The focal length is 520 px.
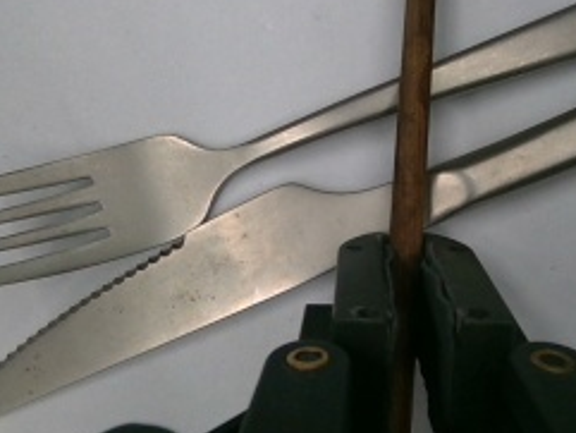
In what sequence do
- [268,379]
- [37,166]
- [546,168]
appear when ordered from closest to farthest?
1. [268,379]
2. [546,168]
3. [37,166]

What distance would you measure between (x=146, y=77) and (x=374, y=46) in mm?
50

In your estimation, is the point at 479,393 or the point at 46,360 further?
the point at 46,360

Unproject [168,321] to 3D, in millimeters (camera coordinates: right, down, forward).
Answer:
(-25, 22, 112)

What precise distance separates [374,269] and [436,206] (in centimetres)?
2.4

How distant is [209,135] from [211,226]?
0.065 ft

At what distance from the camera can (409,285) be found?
86mm

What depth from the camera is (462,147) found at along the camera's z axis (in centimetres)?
10.6

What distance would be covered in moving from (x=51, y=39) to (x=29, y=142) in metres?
0.02

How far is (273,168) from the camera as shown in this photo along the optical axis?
0.371ft

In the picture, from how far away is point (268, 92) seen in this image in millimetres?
114

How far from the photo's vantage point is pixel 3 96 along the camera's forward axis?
0.406 feet

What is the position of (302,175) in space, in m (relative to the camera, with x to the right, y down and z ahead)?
(0.003, -0.009, 0.112)

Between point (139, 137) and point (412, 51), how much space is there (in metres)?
0.06

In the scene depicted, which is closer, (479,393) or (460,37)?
(479,393)

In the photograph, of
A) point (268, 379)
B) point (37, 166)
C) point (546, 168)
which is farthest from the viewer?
point (37, 166)

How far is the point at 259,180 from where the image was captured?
113 mm

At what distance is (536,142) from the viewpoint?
10.0 centimetres

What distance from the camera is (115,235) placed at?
0.11 metres

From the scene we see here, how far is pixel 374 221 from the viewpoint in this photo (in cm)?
10.4

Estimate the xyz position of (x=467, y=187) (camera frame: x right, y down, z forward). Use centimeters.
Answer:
(3.6, -0.6, 10.0)

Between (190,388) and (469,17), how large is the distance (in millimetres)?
99
